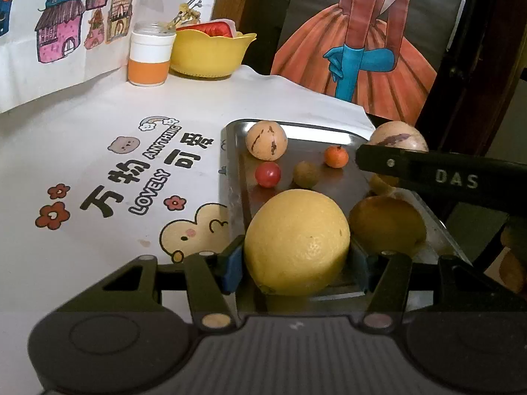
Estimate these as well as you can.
<question>In terms of the image's left and right, which way does the yellow bowl at (198, 54) go to reach the large orange-yellow fruit at (297, 239)?</question>
<answer>Right</answer>
<question>Moving the large orange-yellow fruit at (297, 239) so it sits at the metal tray at (347, 185): farther from the camera, or closer to the camera?</question>
<answer>Farther</answer>
<question>With the gripper camera view in mind, would the large orange-yellow fruit at (297, 239) be narrower than 4 in? Return a boolean.</question>
<answer>True</answer>
<question>Compared with the yellow bowl at (198, 54), is the metal tray at (347, 185) farther from the camera or closer to it?</question>
<answer>Closer</answer>
<question>From the camera's view, to reach the metal tray at (347, 185), which way must the yellow bowl at (198, 54) travel horizontally?</question>
<answer>Right</answer>
<question>Should the yellow bowl at (198, 54) go down or up in the frame in order to reach the large orange-yellow fruit at (297, 239)?</question>
<answer>Down</answer>
<question>On screen, must the metal tray at (347, 185) move down or up to reach the yellow bowl at (198, 54)?</question>
<answer>Up</answer>
